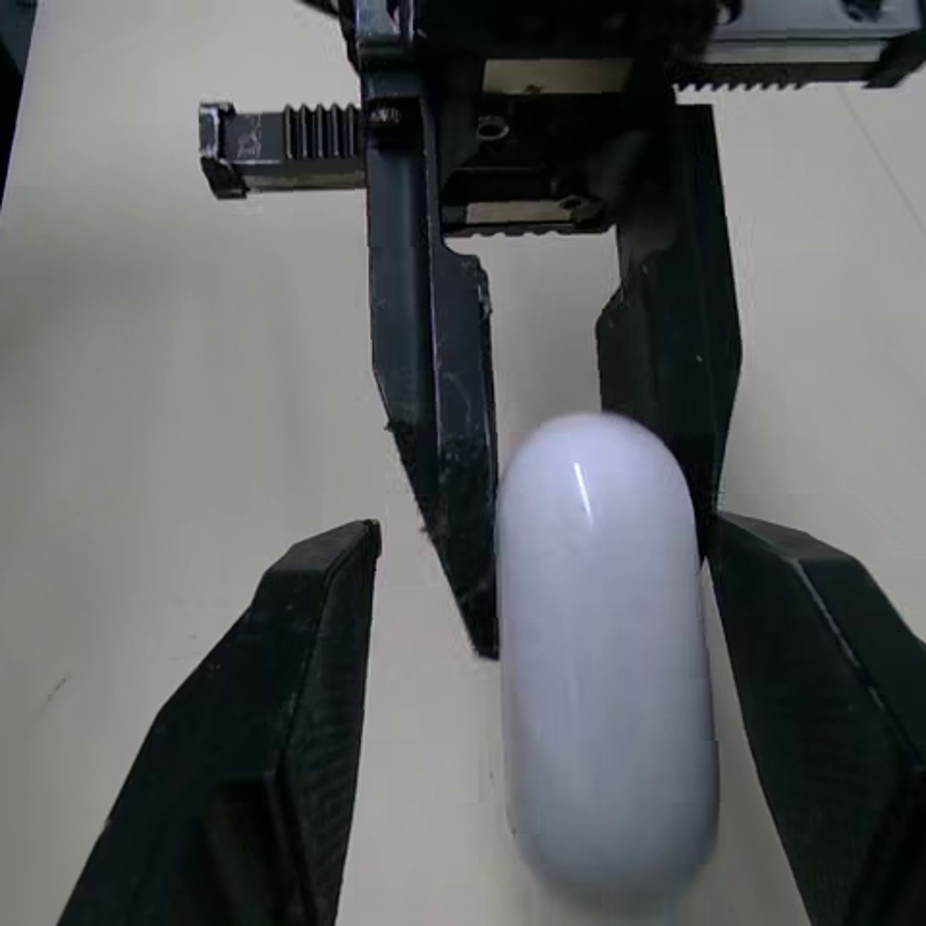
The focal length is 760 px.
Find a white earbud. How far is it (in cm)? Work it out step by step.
Location: (604, 666)
Opposite edges: (501, 671), (707, 657)
Span in the image = sqrt((707 - 501)^2 + (671 - 657)^2) = 206 px
True span: about 2.3 cm
Depth = focal length * true span / span in the image = 760 * 2.3 / 206 = 8.5 cm
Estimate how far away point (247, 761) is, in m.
0.060
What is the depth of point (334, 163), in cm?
11.7
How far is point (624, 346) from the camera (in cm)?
11.9
